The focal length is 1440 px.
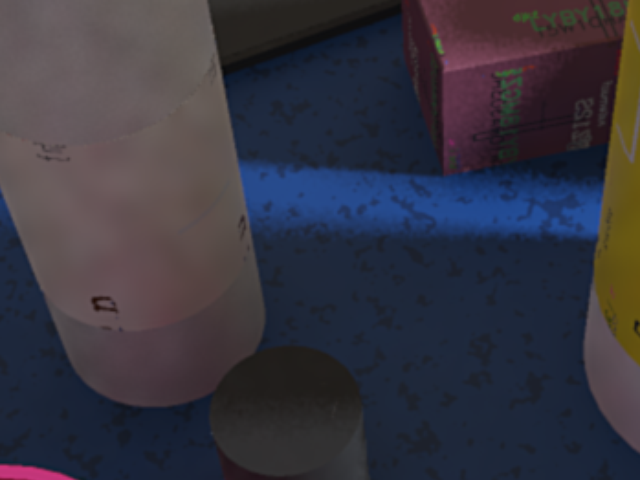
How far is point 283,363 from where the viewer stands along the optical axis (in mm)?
374

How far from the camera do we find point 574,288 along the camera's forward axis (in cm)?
44.0

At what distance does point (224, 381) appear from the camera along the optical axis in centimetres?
37.2

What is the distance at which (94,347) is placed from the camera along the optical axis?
0.406 metres

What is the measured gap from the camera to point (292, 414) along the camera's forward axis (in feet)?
1.194
